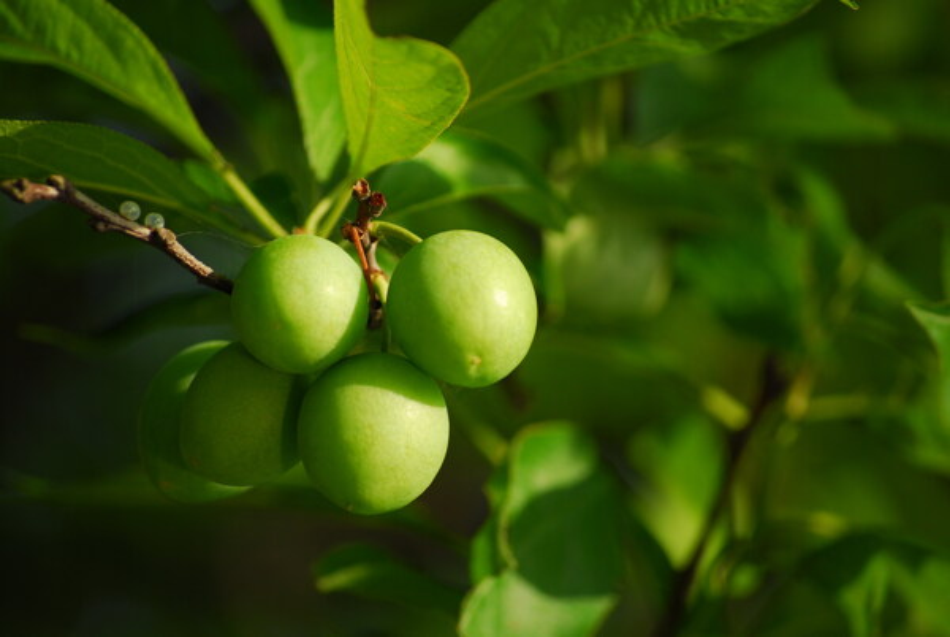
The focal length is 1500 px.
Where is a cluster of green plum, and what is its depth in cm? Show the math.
Location: (330, 385)
Edge pixels: (143, 455), (532, 287)
Size in the image = √((532 − 143)² + (455 − 287)²) = 424 px
Actual size ≈ 7.4 cm
Depth = focal length × actual size ÷ size in the image = 1500 × 7.4 ÷ 424 = 26.2 cm
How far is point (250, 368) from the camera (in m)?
0.272
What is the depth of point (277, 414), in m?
0.273
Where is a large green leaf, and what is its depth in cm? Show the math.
Location: (471, 179)
Edge pixels: (385, 171), (562, 203)
Size in the image = √((562 − 385)² + (203 − 171)²) = 180 px
Actual size ≈ 3.9 cm
Depth = focal length × actual size ÷ size in the image = 1500 × 3.9 ÷ 180 = 32.5 cm
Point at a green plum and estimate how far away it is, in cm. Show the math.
Location: (372, 433)
Edge pixels: (360, 512), (387, 354)
Size in the image = √((387 − 360)² + (512 − 354)²) = 160 px
Actual size ≈ 2.8 cm
Depth = focal length × actual size ÷ size in the image = 1500 × 2.8 ÷ 160 = 26.2 cm
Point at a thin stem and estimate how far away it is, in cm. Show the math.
Location: (382, 298)
Edge pixels: (379, 270), (388, 350)
Size in the image = √((388 − 379)² + (350 − 270)²) = 81 px
Actual size ≈ 1.5 cm
Depth = focal length × actual size ÷ size in the image = 1500 × 1.5 ÷ 81 = 27.8 cm
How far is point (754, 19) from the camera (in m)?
0.292
